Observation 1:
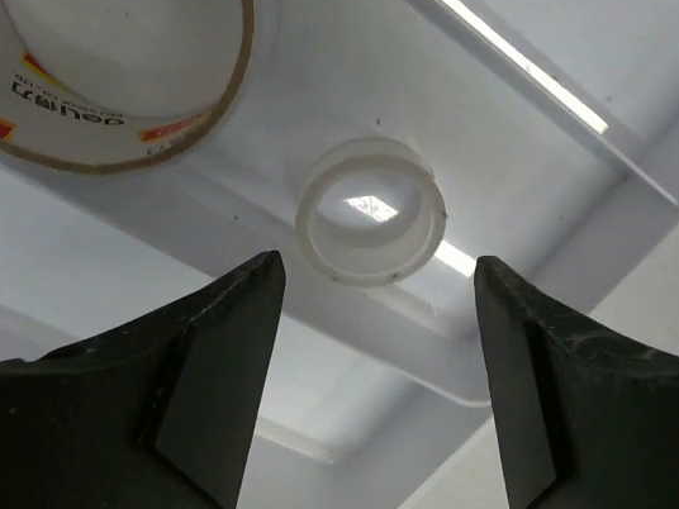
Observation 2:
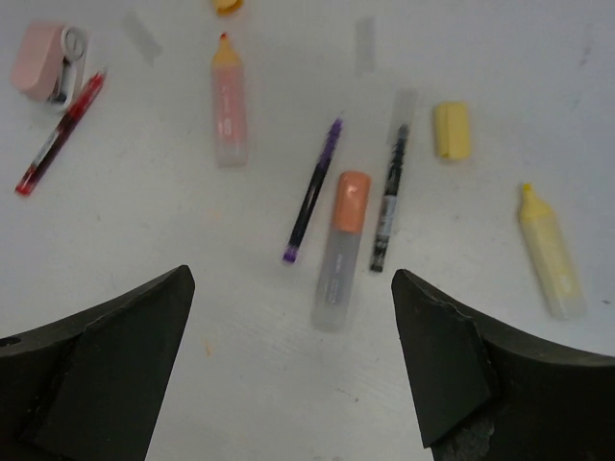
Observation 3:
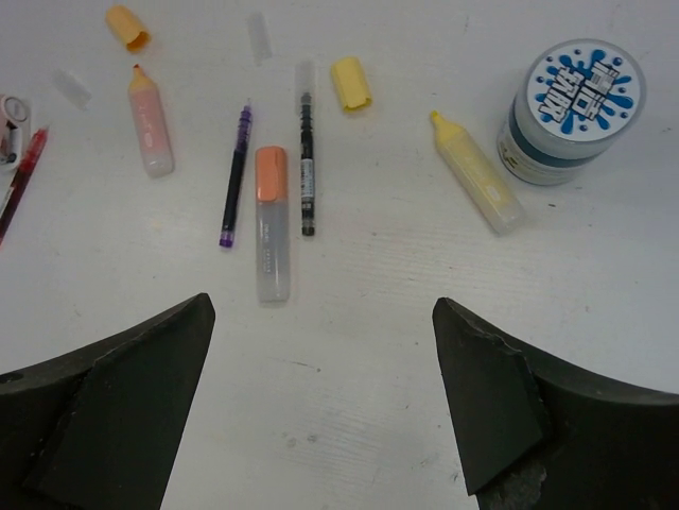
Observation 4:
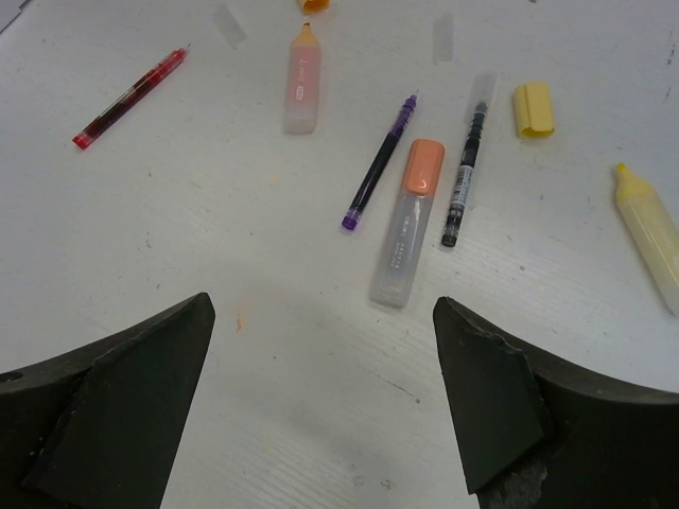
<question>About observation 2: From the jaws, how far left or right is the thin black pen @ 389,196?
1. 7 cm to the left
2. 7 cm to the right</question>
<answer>2</answer>
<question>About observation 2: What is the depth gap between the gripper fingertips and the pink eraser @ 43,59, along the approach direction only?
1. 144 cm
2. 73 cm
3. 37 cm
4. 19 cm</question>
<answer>4</answer>
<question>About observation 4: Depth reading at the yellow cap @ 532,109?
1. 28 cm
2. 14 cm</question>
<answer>1</answer>
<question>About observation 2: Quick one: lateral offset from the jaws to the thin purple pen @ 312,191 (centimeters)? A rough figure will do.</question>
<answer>1 cm to the right</answer>
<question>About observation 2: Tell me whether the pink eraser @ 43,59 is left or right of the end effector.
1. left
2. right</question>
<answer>1</answer>
